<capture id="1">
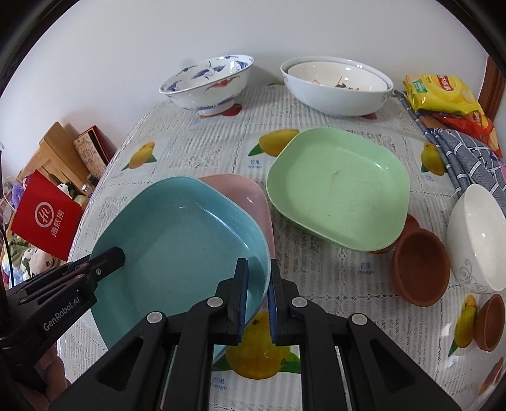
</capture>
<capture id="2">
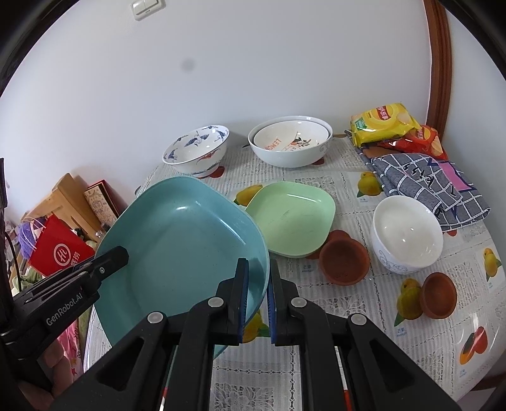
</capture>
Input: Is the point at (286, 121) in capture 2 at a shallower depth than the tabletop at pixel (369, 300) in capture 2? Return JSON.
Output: {"answer": false}
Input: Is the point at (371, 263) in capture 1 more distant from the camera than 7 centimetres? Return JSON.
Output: {"answer": true}
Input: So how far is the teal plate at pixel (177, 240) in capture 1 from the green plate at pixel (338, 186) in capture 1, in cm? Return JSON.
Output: {"answer_cm": 17.2}
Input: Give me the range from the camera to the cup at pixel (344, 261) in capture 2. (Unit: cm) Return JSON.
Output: {"answer_cm": 24.5}
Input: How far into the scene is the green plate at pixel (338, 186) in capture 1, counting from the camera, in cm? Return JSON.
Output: {"answer_cm": 20.1}
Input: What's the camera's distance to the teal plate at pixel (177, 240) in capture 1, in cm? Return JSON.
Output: {"answer_cm": 14.6}
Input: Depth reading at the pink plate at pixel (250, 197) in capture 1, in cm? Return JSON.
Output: {"answer_cm": 17.8}
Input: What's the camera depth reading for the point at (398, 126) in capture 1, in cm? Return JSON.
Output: {"answer_cm": 24.5}
